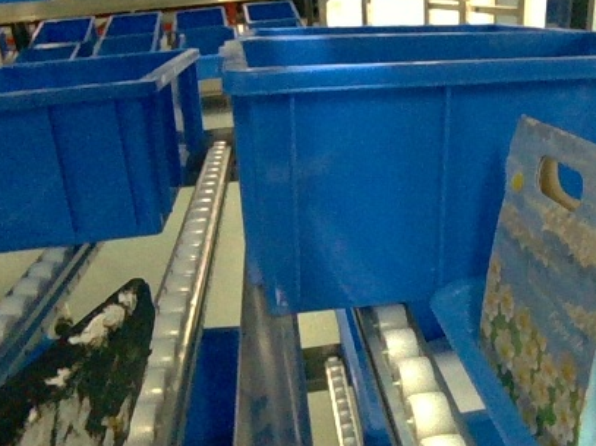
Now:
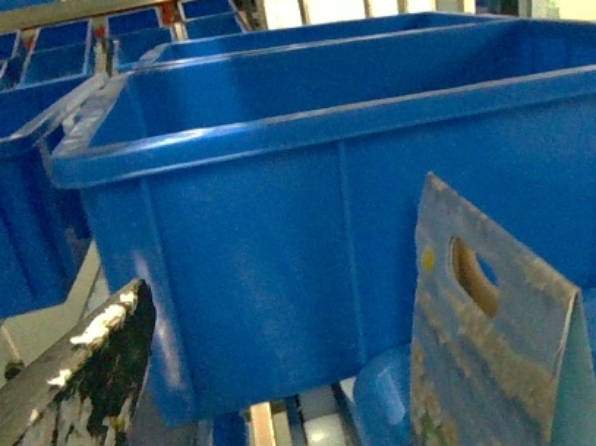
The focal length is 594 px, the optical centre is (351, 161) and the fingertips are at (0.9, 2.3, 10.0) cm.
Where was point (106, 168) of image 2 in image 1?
[264, 83]
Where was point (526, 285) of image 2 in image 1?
out of view
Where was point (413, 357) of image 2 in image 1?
[491, 270]
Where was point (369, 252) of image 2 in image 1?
[457, 191]
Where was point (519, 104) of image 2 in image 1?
out of view
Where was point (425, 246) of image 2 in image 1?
[515, 171]
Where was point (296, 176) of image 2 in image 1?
[408, 112]
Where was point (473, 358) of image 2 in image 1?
[555, 247]
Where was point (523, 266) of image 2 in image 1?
out of view
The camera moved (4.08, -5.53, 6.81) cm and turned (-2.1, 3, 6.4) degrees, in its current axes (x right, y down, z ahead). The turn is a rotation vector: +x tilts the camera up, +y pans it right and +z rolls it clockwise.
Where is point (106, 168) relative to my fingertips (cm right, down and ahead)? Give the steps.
In image 1: (264, 83)
Lens distortion: small
Without the rotation = (264, 83) rotated by (2.1, -3, -6.4) degrees = (222, 72)
Shift in x = 222 - 106 = 116 px
Pixels from centre = 222 - 351 = -129 px
Depth = (focal length * move right - pixels from centre * move ahead) / shift = (594 * 4.08 - (-129) * 6.81) / 116 = (2423.52 - (-878.49)) / 116 = 3302.01 / 116 = 28.5 cm
Right of the camera = (x - centre x) * depth / focal length = (106 - 351) * 28.5 / 594 = -11.8 cm
Down from the camera = (y - centre y) * depth / focal length = (168 - 161) * 28.5 / 594 = 0.3 cm
From the fingertips = (right, down, depth) - fingertips = (-11.8, 0.3, 28.5) - (0.9, 2.3, 10.0) = (-12.7, -2.0, 18.5) cm
Would the fingertips close on that exact spot? no
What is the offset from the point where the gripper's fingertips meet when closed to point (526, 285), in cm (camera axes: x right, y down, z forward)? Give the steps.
In image 1: out of view, so can't triangulate
Estimated depth: about 19.0 cm
Right of the camera = (x - centre x) * depth / focal length = (526 - 351) * 19.0 / 594 = 5.6 cm
Down from the camera = (y - centre y) * depth / focal length = (285 - 161) * 19.0 / 594 = 4.0 cm
From the fingertips = (right, down, depth) - fingertips = (5.6, 4.0, 19.0) - (0.9, 2.3, 10.0) = (4.7, 1.7, 9.0) cm
Would the fingertips close on that exact spot? no
